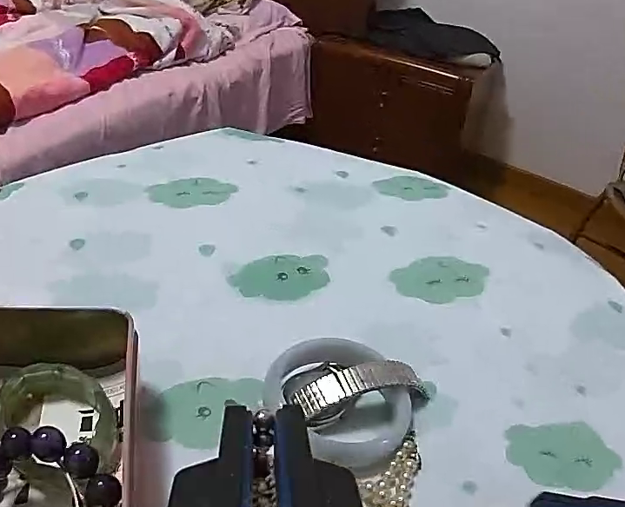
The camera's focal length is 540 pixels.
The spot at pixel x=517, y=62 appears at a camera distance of 172 cm.
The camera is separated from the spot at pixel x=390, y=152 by 168 cm.
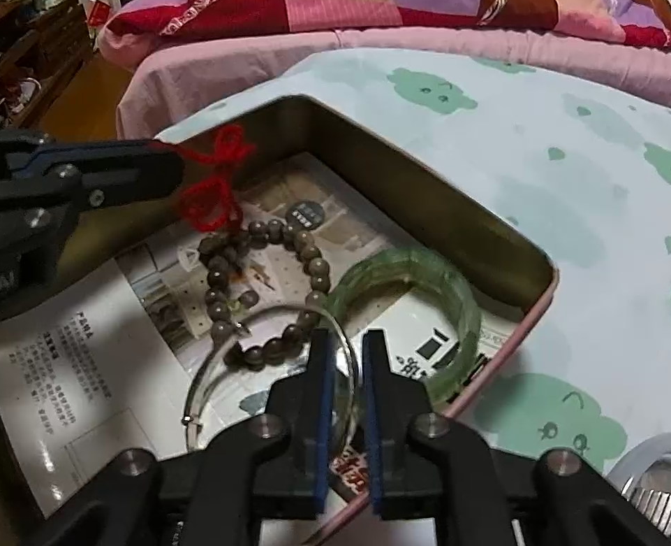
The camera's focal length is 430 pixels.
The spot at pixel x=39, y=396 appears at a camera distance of 14 cm.
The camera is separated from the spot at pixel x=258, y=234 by 19 cm.
